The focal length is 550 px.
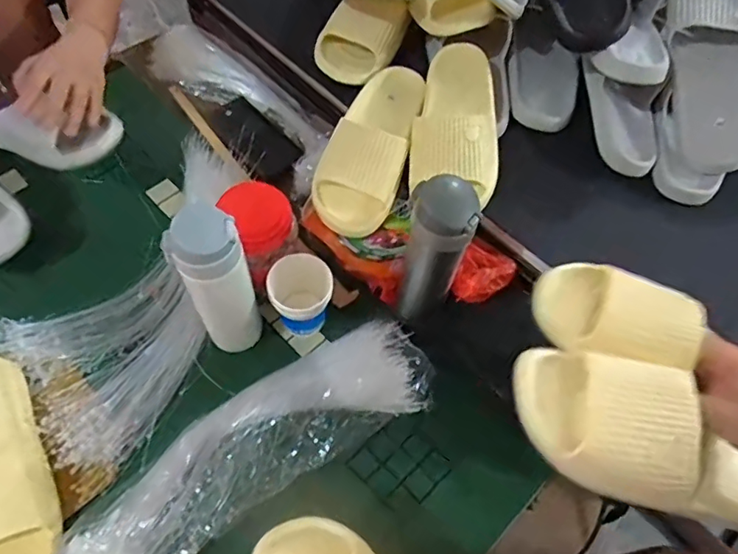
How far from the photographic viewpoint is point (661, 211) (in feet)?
2.312

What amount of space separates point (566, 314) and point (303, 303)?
331 millimetres

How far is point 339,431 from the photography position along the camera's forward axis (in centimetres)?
63.2

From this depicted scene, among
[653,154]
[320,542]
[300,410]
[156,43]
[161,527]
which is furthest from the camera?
[156,43]

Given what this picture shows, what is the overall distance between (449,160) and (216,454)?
428 millimetres

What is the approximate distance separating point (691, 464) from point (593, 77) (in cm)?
52.5

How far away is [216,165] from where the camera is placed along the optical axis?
32.26 inches

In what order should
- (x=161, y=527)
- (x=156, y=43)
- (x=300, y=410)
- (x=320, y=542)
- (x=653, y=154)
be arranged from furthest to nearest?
(x=156, y=43) > (x=653, y=154) > (x=300, y=410) > (x=161, y=527) > (x=320, y=542)

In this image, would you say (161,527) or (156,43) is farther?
(156,43)

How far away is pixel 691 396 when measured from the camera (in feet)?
1.381

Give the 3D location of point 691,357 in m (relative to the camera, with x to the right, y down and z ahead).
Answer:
(0.270, 0.067, 0.458)

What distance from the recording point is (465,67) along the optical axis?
2.269 ft

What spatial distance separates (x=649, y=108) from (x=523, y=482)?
528mm

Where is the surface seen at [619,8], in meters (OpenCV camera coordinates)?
(0.304, -0.327, 0.666)

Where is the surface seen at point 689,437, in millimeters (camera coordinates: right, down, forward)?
(237, 118, 404)

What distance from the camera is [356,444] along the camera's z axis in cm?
63.2

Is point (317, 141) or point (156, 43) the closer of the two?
point (317, 141)

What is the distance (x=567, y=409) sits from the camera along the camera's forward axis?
16.64 inches

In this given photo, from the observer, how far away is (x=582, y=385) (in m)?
0.433

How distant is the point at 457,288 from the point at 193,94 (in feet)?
1.722

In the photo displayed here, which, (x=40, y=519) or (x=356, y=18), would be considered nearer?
(x=40, y=519)

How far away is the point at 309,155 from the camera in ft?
2.589

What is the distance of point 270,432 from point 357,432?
0.327ft
